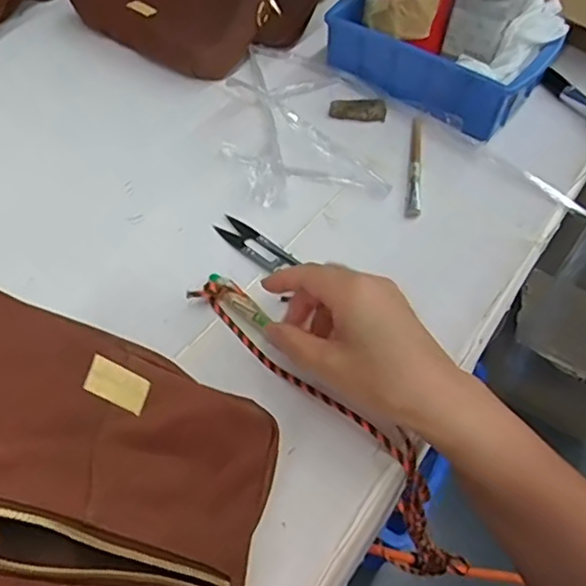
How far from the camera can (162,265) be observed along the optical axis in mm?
471

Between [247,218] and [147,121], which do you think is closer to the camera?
[247,218]

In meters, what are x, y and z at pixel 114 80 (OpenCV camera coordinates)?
(-0.173, -0.206, 0.585)

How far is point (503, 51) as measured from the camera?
0.56m

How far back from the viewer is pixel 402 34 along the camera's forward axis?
0.59m

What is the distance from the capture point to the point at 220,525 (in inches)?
11.17

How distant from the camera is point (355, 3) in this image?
58.6cm

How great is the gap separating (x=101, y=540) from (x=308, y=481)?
0.16m

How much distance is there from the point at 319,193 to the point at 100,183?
0.602 ft

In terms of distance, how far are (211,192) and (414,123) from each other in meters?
0.20

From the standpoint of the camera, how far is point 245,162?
520 millimetres

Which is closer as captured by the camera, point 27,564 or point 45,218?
point 27,564

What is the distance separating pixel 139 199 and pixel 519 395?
1.02 m

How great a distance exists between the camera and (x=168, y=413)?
271 millimetres

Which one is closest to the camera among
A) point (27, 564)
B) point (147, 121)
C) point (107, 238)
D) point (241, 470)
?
point (27, 564)

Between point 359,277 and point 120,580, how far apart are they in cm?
20.0

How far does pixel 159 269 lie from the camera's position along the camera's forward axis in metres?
0.47

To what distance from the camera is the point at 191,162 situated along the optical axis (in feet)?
1.72

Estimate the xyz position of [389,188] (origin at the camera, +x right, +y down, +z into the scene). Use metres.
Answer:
(0.081, -0.088, 0.510)

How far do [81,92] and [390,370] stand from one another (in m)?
0.42

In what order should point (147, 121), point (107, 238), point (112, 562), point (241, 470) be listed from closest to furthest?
point (112, 562) → point (241, 470) → point (107, 238) → point (147, 121)

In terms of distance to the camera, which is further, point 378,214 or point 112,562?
point 378,214

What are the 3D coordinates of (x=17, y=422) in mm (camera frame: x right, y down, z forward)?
(-99, 46, 221)
